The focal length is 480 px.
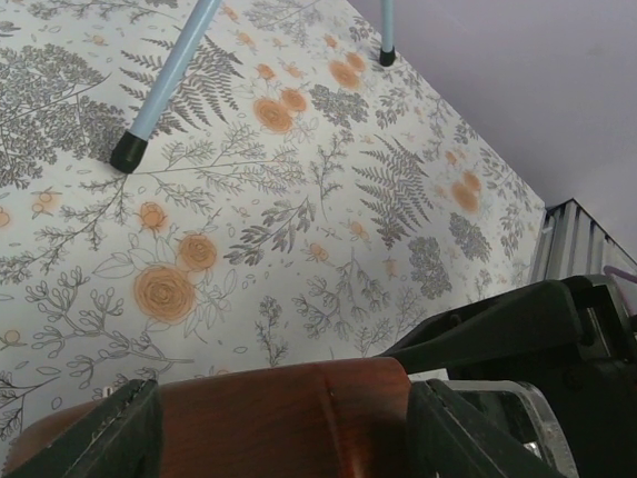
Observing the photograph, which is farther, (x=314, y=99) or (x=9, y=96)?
(x=314, y=99)

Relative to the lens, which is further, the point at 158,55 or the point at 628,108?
the point at 628,108

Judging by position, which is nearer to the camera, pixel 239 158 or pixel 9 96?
pixel 9 96

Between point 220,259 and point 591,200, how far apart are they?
608 mm

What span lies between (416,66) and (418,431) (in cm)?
69.5

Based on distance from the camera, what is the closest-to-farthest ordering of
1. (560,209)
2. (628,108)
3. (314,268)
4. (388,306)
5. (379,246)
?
(314,268) → (388,306) → (379,246) → (628,108) → (560,209)

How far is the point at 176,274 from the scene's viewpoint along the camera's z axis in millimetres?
309

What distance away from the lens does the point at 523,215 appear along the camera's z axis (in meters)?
0.630

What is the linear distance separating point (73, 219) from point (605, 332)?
0.277m

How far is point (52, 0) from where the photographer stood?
0.356 metres

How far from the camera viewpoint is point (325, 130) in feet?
1.568

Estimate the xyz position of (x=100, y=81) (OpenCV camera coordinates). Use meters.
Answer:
(-0.164, -0.119, 0.347)

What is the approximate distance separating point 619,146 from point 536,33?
0.188 metres

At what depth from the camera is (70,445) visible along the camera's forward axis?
6.4cm

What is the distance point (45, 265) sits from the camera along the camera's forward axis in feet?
0.861

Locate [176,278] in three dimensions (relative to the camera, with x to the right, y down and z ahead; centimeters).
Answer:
(-9.3, 2.6, 30.7)

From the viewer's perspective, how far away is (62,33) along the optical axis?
34.7 centimetres

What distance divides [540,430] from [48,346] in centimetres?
23.2

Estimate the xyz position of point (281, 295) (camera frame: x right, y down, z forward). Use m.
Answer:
(-0.028, 0.041, 0.352)

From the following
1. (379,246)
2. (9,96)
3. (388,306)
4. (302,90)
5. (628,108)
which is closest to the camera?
(9,96)

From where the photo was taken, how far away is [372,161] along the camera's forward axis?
499mm

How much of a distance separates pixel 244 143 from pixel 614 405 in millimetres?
318

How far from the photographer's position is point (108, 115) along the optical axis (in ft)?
1.104
